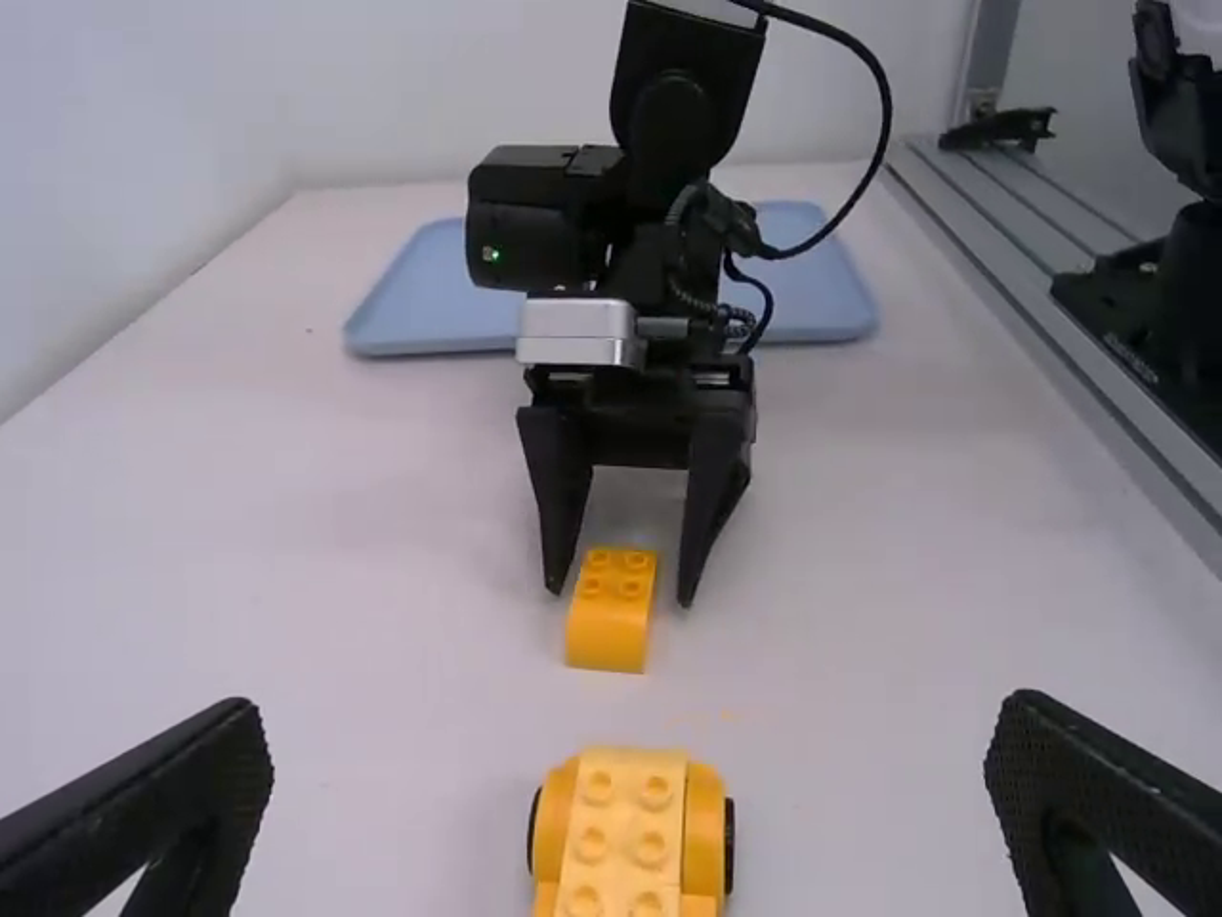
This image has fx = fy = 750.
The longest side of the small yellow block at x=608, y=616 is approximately 5.0 centimeters.
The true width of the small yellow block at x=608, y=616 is 3.2 centimeters.
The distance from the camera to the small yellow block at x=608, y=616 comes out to 29.5 centimeters.
